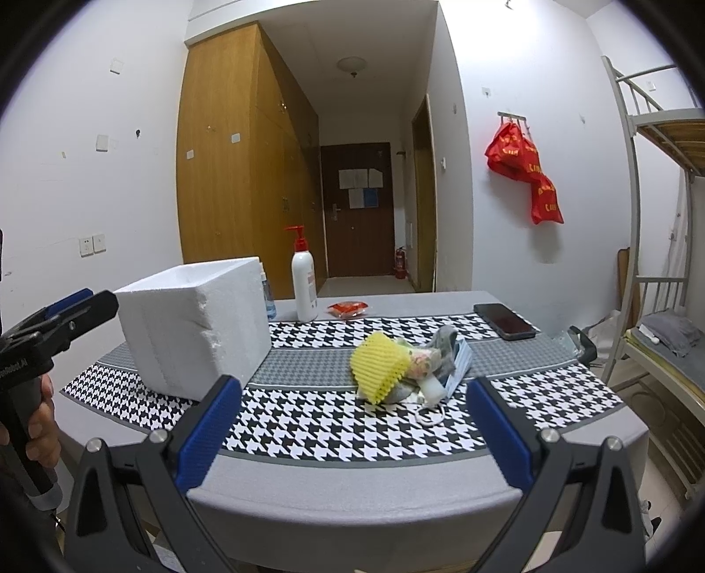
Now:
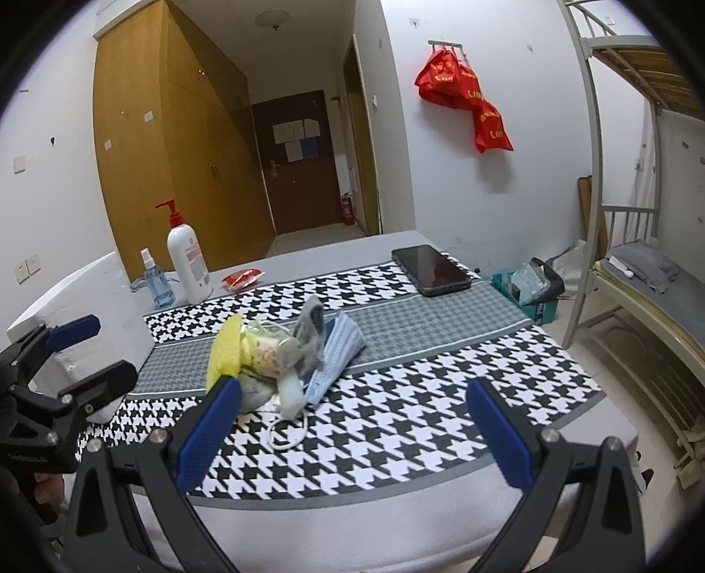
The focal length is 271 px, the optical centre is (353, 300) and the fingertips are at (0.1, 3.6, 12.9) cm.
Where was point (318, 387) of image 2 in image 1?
[451, 386]
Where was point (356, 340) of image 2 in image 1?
[469, 361]
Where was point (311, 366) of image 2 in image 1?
[448, 372]
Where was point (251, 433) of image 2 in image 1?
[400, 416]
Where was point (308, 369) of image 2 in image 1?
[445, 373]
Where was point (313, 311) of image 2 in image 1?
[452, 334]
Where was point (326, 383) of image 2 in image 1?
[455, 385]
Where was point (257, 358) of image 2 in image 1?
[409, 363]
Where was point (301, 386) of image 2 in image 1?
[440, 384]
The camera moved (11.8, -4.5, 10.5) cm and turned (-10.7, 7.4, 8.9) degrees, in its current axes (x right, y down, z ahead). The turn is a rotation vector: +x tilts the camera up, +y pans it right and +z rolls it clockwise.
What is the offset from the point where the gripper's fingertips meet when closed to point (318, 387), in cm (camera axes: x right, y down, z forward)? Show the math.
Match in image 1: (451, 386)
Lens distortion: too large to triangulate
Estimated depth ≈ 22.0 cm
Right of the camera ≈ -2.9 cm
Down from the camera ≈ 7.4 cm
Offset = (right, down, depth) − fingertips = (-2.9, 7.4, 22.0) − (0.1, 3.6, 12.9) = (-3.0, 3.8, 9.1) cm
Is that point where the fingertips would close? no
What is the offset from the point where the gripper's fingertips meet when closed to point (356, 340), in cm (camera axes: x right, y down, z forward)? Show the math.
Match in image 1: (469, 361)
Lens distortion: too large to triangulate
Estimated depth ≈ 26.4 cm
Right of the camera = (x − centre x) × depth / focal length = (356 − 353) × 26.4 / 271 = 0.3 cm
Down from the camera = (y − centre y) × depth / focal length = (340 − 300) × 26.4 / 271 = 3.9 cm
Offset = (right, down, depth) − fingertips = (0.3, 3.9, 26.4) − (0.1, 3.6, 12.9) = (0.2, 0.3, 13.5) cm
Is that point where the fingertips would close? no
